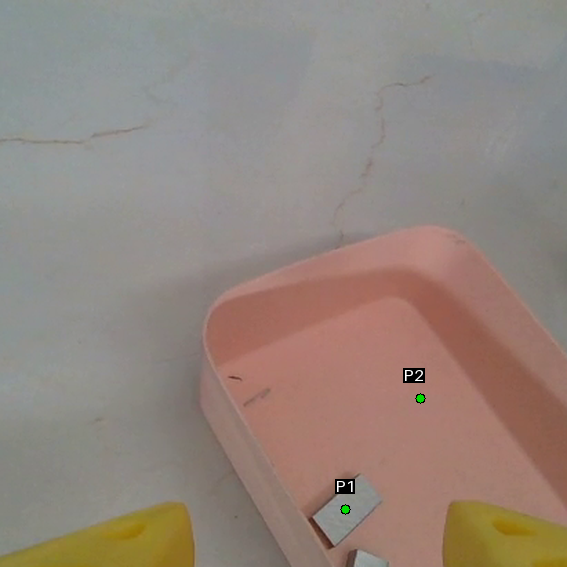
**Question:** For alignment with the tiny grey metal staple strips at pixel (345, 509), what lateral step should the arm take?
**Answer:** Probably 1.0cm to the right.

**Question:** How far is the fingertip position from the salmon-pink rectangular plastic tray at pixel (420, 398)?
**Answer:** The gap is 14.4cm.

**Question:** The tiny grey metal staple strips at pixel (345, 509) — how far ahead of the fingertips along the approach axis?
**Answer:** 7.3cm forward.

